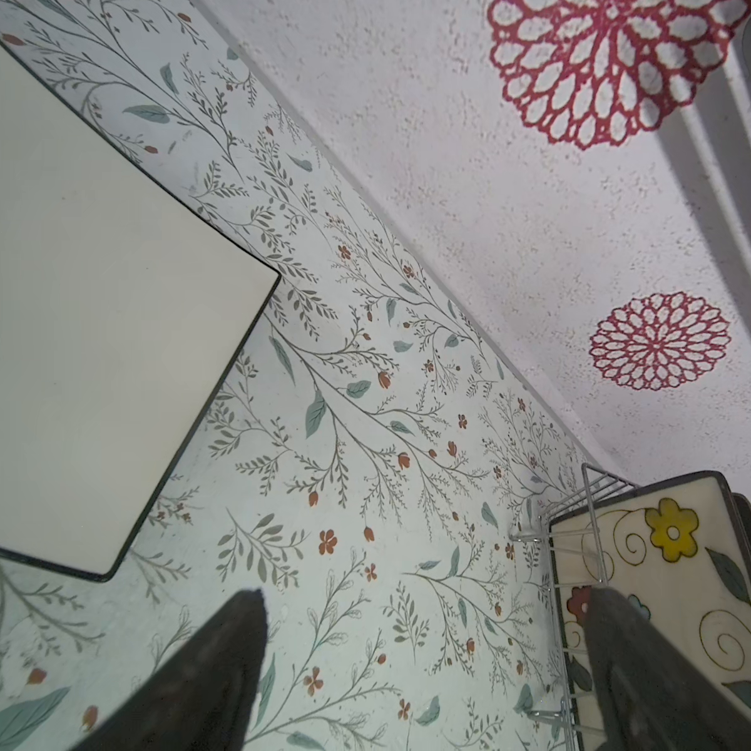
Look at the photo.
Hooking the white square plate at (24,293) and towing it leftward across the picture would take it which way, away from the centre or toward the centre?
away from the centre
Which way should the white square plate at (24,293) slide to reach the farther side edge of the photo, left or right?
right
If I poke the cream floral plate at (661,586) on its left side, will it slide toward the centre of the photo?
no
